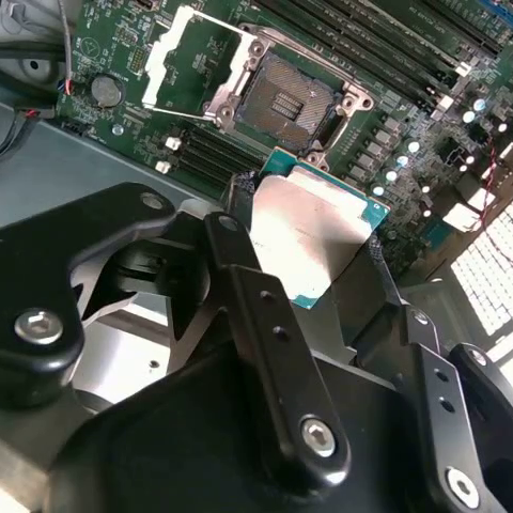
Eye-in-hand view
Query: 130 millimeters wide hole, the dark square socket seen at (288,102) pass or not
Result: Yes.
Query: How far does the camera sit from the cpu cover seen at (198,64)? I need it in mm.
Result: Roughly 280 millimeters.
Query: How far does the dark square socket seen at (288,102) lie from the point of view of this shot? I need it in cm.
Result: Roughly 29.0 centimeters.
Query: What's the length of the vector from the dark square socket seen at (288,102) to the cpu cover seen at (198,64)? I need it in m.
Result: Roughly 0.065 meters.
